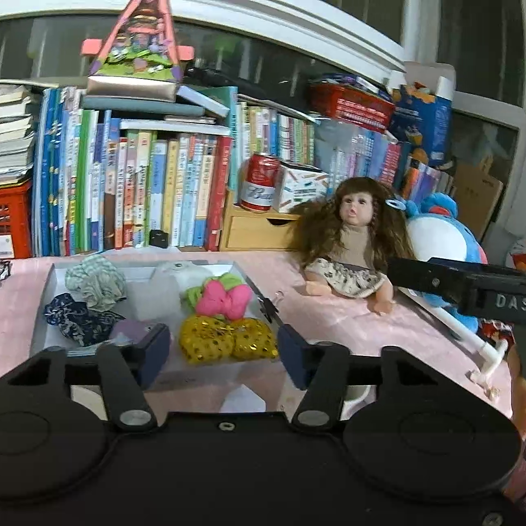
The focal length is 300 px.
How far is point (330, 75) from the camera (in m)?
0.631
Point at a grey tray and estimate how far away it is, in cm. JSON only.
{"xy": [42, 309], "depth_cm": 32.3}
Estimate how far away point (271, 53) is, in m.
0.718
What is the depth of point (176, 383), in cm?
28.6
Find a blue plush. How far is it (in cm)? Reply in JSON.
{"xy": [444, 239], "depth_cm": 46.6}
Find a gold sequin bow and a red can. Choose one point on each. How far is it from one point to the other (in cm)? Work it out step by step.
Gold sequin bow: pixel (228, 339), depth ≈ 32.8 cm
Red can: pixel (260, 182), depth ≈ 57.6 cm
Offset in the image plane ≈ 24.4 cm
Depth offset = 57.6 - 32.8 = 24.8 cm
Straight-line distance = √(offset in the image plane² + depth offset²) = √(24.4² + 24.8²) = 34.8 cm
